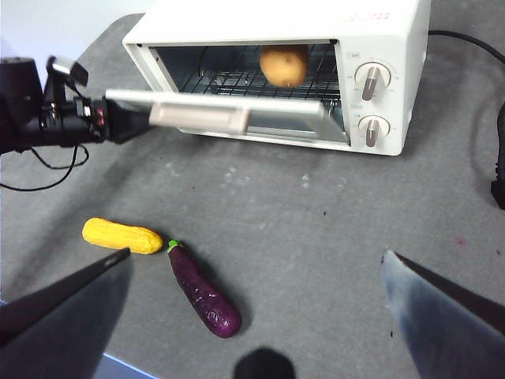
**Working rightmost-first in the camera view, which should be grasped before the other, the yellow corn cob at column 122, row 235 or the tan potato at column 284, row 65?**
The tan potato.

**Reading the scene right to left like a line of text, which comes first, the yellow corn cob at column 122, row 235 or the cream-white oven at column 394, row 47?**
The cream-white oven.

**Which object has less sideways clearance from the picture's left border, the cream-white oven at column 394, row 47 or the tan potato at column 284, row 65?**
The tan potato.

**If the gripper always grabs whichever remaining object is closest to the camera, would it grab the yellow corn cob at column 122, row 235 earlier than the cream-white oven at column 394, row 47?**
No.

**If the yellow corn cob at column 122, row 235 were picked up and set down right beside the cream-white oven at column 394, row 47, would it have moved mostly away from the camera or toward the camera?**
Toward the camera.

